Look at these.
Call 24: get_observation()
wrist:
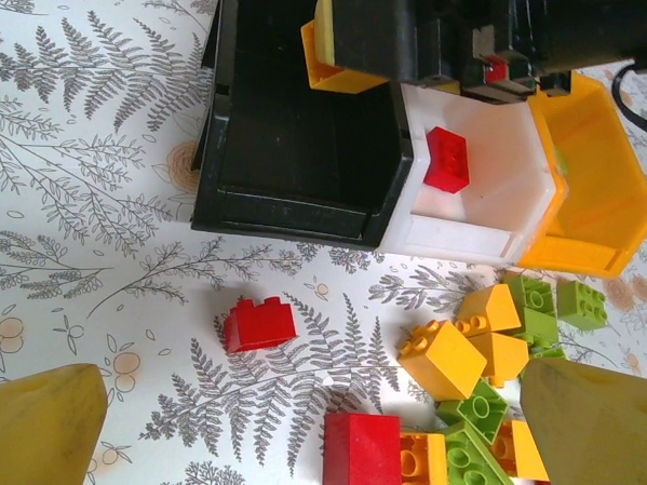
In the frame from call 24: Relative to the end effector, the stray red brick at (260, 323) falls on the left.
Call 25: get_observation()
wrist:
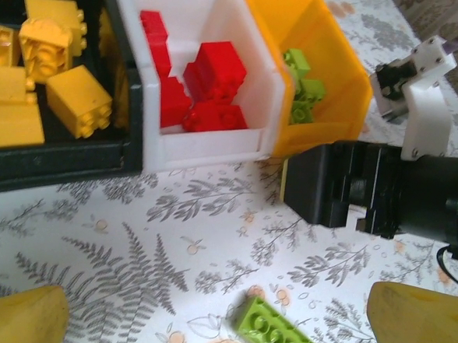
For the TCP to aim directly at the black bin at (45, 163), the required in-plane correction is 4.2 inches left and 0.1 inches up.
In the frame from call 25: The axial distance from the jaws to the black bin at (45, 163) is 4.3 inches.
